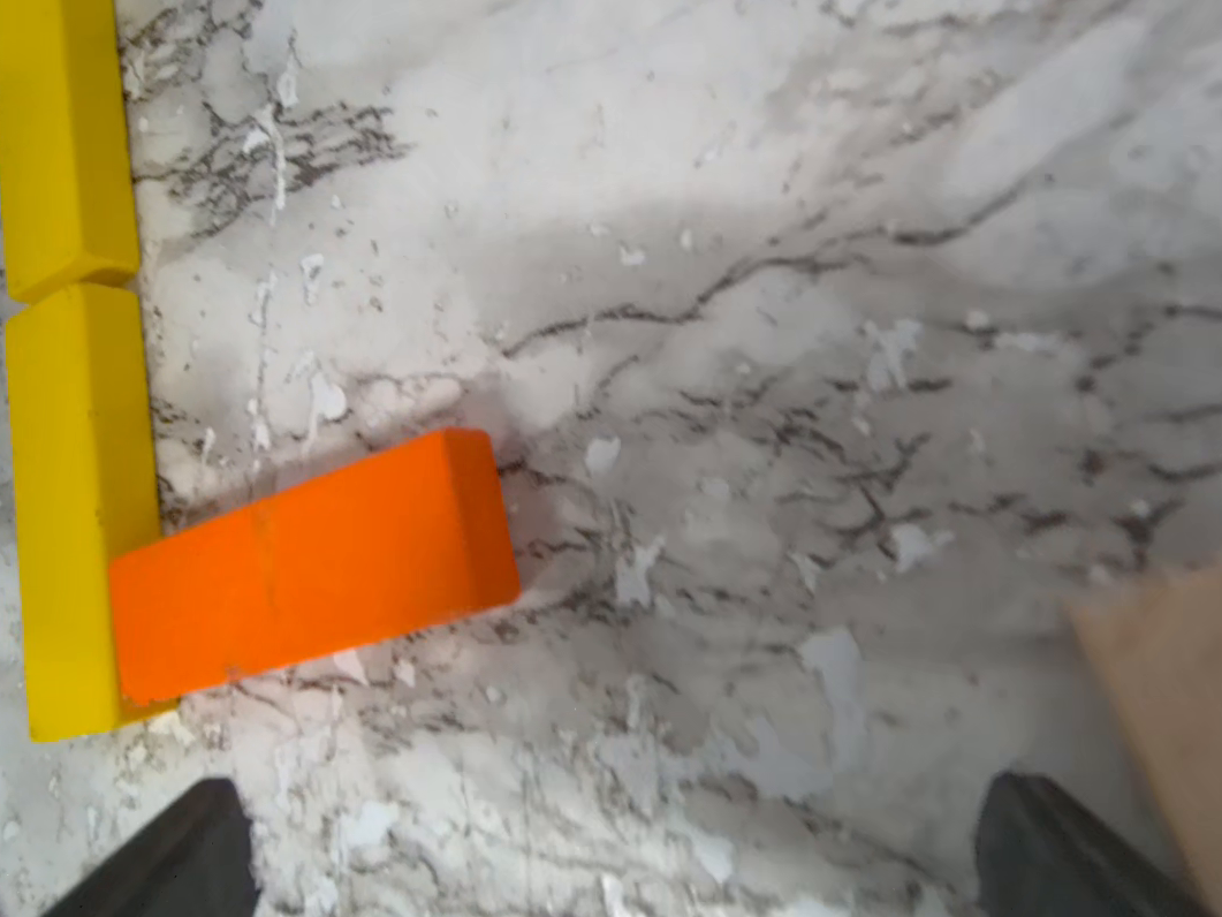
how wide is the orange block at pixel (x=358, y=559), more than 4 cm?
No.
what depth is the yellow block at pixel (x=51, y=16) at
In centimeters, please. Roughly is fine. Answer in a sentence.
Its depth is about 18 cm.
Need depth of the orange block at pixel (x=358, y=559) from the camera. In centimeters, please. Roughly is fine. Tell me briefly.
Maybe 13 cm.
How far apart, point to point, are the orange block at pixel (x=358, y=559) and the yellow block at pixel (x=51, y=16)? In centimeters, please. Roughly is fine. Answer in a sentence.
My estimate is 15 cm.
